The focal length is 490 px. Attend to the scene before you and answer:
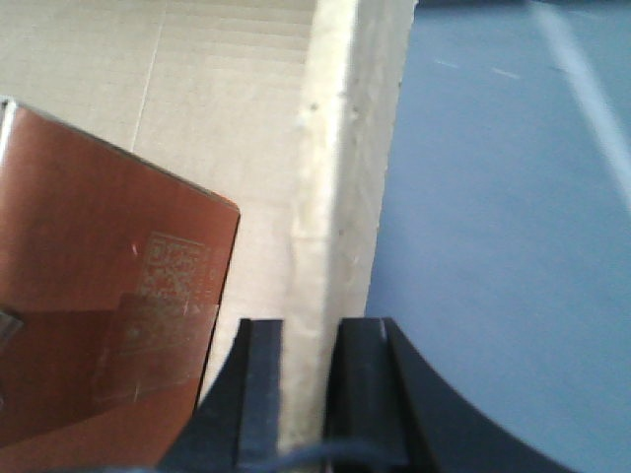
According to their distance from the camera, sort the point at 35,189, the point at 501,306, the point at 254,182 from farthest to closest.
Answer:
the point at 501,306, the point at 254,182, the point at 35,189

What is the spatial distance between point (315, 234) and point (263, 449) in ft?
0.12

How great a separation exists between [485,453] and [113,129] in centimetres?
28.5

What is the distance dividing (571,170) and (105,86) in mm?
580

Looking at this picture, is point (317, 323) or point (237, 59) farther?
point (237, 59)

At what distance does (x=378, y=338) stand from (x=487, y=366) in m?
0.47

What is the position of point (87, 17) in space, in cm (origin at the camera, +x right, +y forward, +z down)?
(-14.6, 31.3, -13.1)

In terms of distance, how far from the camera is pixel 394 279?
0.57m

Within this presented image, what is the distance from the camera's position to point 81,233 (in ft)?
0.52

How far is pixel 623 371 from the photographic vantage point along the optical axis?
1.641 feet

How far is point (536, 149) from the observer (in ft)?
2.20

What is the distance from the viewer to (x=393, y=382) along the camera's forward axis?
9.1 centimetres

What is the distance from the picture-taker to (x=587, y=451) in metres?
0.47

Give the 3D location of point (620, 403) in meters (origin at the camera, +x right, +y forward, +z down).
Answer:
(0.305, 0.487, 0.183)

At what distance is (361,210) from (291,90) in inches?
7.06

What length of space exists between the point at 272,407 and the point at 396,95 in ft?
0.39

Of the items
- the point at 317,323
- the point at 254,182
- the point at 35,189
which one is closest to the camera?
the point at 317,323

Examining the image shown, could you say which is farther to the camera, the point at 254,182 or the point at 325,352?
the point at 254,182

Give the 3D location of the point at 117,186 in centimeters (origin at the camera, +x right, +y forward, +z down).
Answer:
(-7.0, 17.2, -1.2)

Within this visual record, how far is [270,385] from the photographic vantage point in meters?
0.09

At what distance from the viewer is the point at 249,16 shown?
29.5 centimetres

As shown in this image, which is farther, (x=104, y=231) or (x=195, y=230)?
(x=195, y=230)

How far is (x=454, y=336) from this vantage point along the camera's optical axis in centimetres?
54.4
